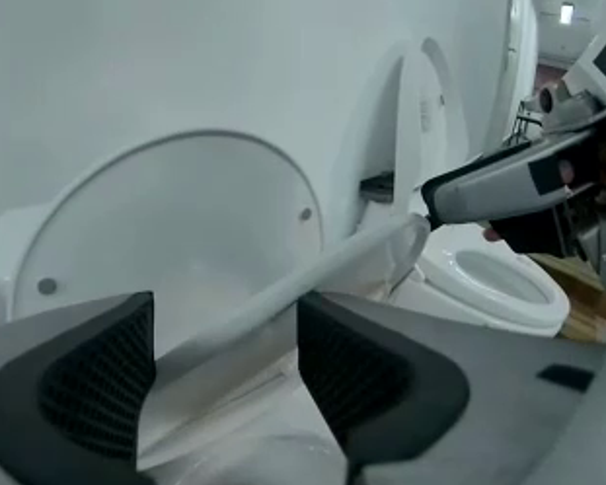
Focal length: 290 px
the seat at x=269, y=326 camera depth: 10.8 cm.
camera depth of the lid at x=182, y=226: 23.8 cm.
the surface at x=90, y=279 camera range: 19.6 cm.
nearer to lens (the surface at x=330, y=240 / the surface at x=117, y=28): The surface at x=117, y=28.
Distance (the lid at x=182, y=226, the seat at x=269, y=326): 16.4 cm.
